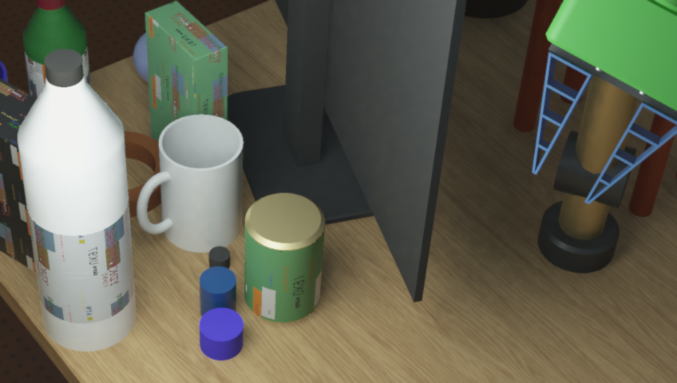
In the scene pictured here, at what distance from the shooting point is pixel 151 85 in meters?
1.44

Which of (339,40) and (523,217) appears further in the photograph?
(523,217)

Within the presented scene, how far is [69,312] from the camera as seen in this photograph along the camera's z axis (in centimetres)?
125.4

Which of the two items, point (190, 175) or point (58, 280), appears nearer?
point (58, 280)

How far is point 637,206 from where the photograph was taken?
1456mm

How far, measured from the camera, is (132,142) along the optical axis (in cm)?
146.7

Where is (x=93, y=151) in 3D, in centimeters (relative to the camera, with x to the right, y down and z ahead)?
(-20.1, -3.3, 113.4)

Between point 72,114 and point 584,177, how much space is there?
1.633 ft

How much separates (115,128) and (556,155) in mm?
567

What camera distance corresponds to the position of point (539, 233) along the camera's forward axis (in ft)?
4.65

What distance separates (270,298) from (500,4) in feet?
1.87

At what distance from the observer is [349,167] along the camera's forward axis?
147.8cm

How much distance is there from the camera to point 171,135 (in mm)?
1364

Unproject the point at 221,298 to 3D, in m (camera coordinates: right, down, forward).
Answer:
(-0.110, 0.100, 1.299)

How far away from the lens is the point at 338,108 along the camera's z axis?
1374 mm

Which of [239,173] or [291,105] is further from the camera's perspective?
[291,105]

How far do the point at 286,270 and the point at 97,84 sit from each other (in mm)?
421
